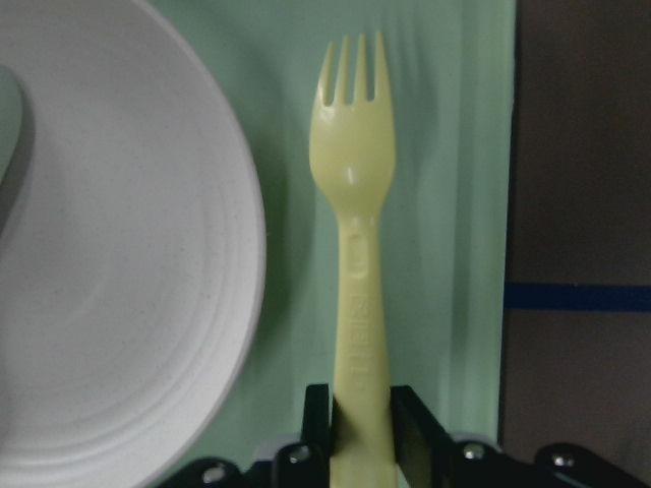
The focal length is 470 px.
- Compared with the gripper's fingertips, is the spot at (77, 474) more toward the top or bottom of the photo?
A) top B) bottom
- B)
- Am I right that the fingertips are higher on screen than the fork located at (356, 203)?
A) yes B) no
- B)
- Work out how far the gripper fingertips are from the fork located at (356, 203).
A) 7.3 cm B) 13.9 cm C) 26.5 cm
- A)
